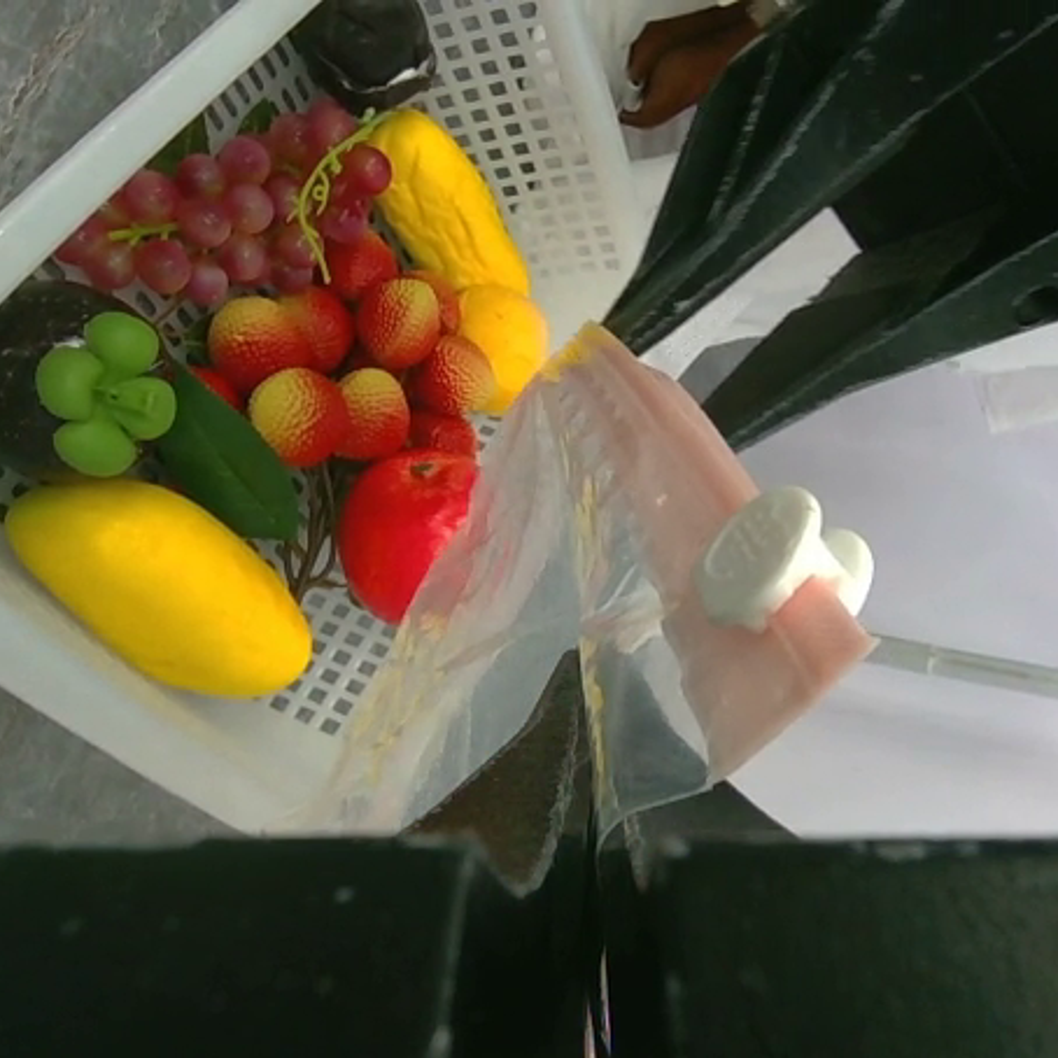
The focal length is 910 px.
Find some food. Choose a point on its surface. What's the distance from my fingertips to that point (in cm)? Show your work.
Where the fingertips would meet: pixel (599, 689), depth: about 14.9 cm
Food: pixel (152, 572), depth: about 31.5 cm
Ahead = object depth - fingertip depth = 31.5 - 14.9 = 16.6 cm
Right of the fingertips: about -15.8 cm
Down from the fingertips: about -1.7 cm
Straight-line distance = sqrt(ahead^2 + right^2 + down^2) = sqrt(16.6^2 + (-15.8)^2 + (-1.7)^2) = 23.0 cm
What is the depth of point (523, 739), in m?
0.110
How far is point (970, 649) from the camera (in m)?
0.792
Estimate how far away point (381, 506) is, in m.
0.381
